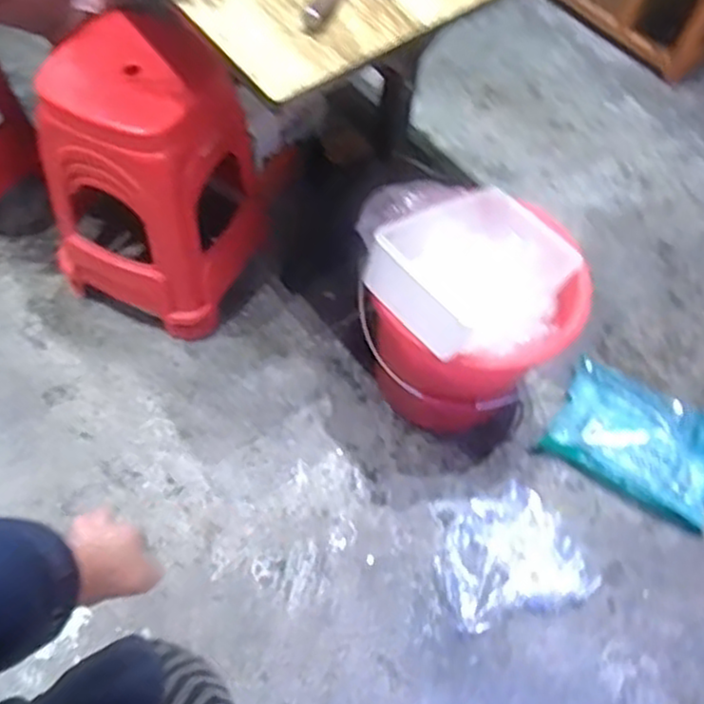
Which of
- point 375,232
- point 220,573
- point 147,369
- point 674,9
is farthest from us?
point 674,9

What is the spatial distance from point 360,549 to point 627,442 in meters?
0.529

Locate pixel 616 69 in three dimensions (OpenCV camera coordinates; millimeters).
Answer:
(657, -701, 1931)

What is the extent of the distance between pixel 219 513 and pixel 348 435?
0.938ft

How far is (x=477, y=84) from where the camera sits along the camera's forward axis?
1.832 m

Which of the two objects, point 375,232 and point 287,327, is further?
point 287,327

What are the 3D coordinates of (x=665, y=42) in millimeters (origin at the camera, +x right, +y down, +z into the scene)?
(729, -719, 1818)

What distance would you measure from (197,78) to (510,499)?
0.895 m

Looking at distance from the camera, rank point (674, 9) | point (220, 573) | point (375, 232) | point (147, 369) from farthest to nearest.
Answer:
point (674, 9) > point (147, 369) > point (220, 573) > point (375, 232)

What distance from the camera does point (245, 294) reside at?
156.7 centimetres

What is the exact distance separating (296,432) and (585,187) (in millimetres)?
877

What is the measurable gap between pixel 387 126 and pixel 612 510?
811 mm

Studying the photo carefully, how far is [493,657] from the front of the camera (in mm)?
1218

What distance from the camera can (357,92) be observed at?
1371 mm

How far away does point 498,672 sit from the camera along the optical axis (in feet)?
3.964

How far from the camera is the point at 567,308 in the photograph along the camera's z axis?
47.86 inches

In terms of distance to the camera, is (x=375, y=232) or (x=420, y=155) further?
(x=420, y=155)

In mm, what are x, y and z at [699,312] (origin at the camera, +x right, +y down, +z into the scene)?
(712, -79, 1558)

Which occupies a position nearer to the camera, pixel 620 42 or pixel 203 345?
pixel 203 345

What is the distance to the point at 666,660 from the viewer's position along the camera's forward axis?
4.081 ft

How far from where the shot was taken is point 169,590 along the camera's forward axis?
4.072 feet

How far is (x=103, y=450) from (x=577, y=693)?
0.948 m

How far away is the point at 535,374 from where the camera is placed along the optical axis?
1.322 meters
